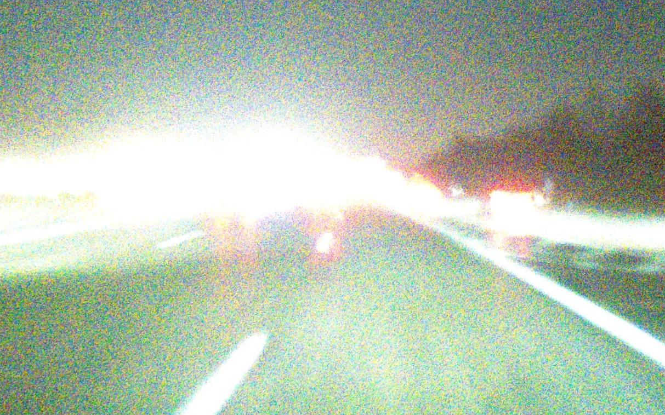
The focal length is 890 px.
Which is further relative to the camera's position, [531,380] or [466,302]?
[466,302]

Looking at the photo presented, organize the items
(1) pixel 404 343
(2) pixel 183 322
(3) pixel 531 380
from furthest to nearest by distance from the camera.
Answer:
(2) pixel 183 322 → (1) pixel 404 343 → (3) pixel 531 380

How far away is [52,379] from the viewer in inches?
285

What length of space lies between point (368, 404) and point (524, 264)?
1106 centimetres

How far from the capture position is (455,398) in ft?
21.1

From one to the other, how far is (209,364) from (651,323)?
4660mm

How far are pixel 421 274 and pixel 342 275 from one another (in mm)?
1570

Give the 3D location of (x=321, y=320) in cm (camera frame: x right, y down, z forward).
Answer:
(-11, 119, 990)

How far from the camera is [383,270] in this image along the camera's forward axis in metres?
15.4

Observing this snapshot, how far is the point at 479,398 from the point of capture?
6.30 metres

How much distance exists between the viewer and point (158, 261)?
1699cm

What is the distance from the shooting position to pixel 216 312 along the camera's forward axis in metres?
10.8

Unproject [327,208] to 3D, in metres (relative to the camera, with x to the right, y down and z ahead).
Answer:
(-0.32, 0.06, 53.73)

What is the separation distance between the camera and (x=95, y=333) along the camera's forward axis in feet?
30.6

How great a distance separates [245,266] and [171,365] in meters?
8.16

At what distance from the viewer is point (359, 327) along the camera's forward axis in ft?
31.6

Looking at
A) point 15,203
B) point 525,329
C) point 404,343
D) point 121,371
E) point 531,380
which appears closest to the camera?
point 531,380

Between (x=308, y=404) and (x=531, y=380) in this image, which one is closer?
(x=308, y=404)

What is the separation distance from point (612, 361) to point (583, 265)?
1122 centimetres

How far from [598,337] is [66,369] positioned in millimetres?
5097

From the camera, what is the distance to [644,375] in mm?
7026

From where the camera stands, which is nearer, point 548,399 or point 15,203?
point 548,399

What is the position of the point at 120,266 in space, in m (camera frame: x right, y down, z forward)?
(-3.83, 1.02, 16.53)
